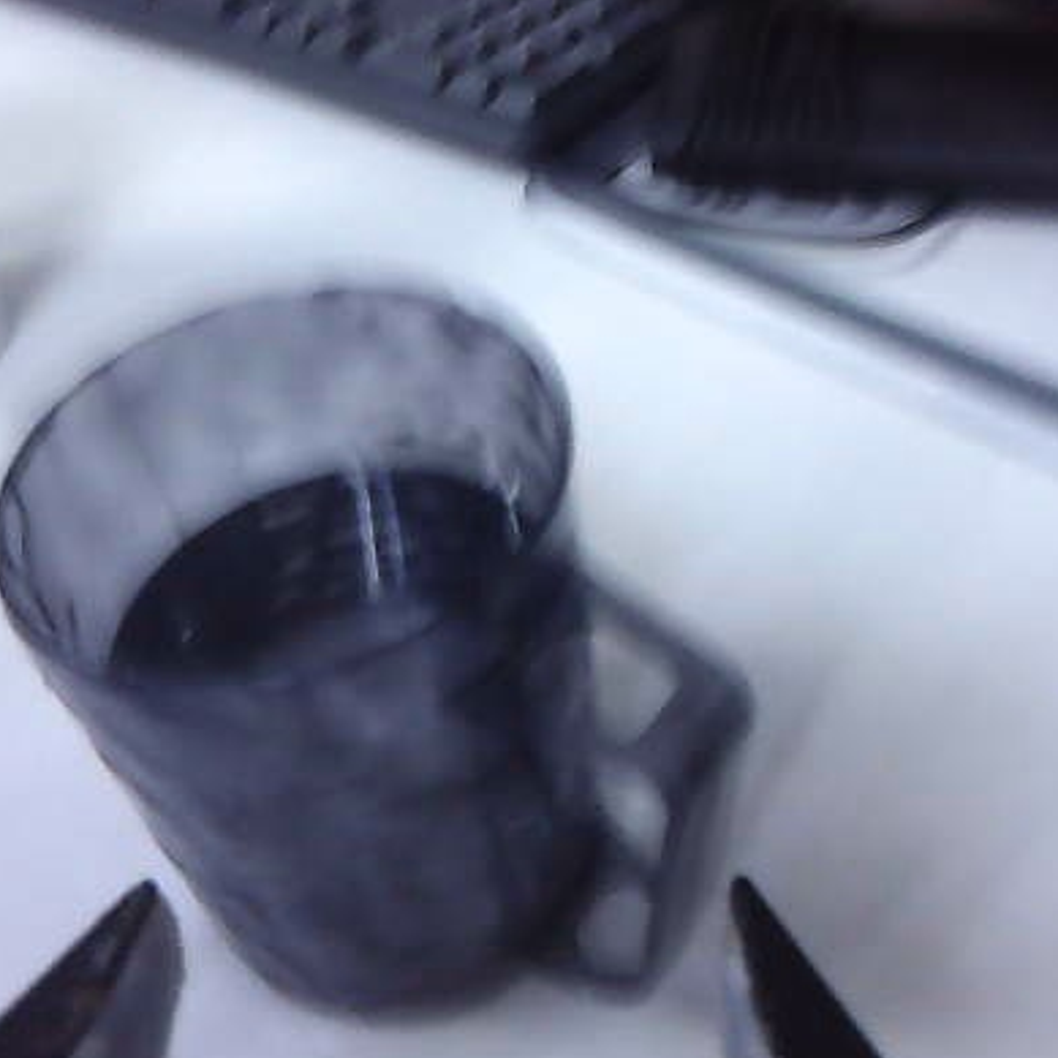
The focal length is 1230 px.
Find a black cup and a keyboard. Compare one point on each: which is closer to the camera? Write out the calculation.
Black cup: pixel (289, 575), depth ≈ 20.5 cm
Keyboard: pixel (488, 31), depth ≈ 41.0 cm
Compare the depths: 20.5 < 41.0
Closer: black cup
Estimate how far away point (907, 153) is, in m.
0.348
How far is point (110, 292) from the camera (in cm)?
36.4
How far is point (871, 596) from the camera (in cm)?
25.9
